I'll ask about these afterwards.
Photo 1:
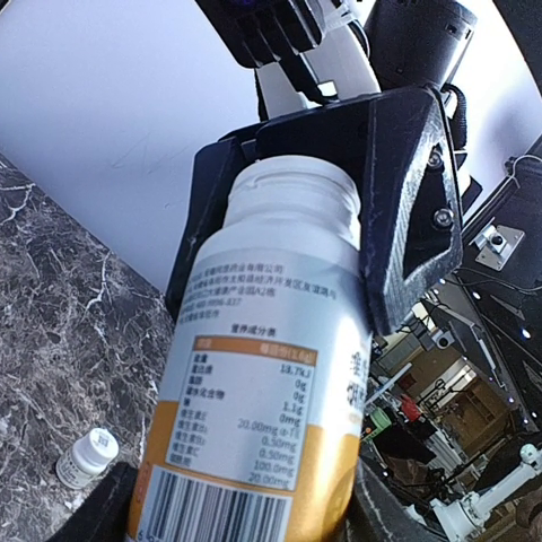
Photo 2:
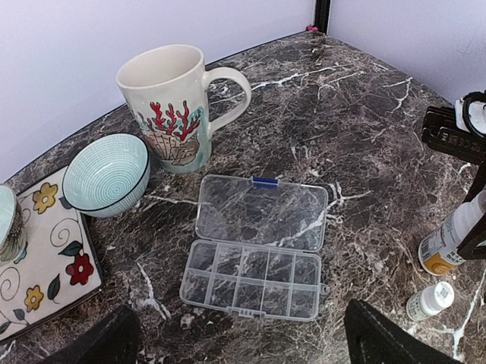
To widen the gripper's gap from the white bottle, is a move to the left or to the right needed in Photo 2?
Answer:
left
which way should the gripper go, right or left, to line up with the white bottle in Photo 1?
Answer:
left
